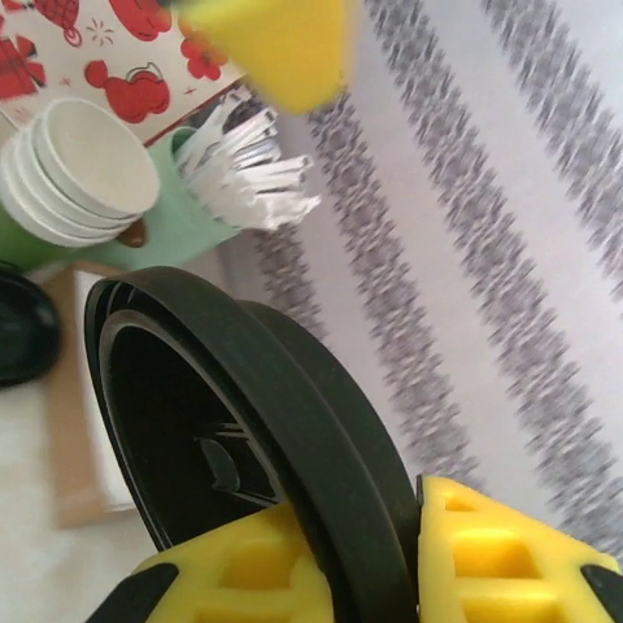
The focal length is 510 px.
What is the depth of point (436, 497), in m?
0.083
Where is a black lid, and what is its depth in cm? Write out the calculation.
Location: (9, 317)
Edges: (11, 273), (11, 386)
Span in the image = 386 - 273 = 113 px
Physical span ~ 8.6 cm
Depth = focal length * physical span / span in the image = 510 * 8.6 / 113 = 38.8 cm
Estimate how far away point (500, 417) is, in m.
0.553
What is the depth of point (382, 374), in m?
0.618
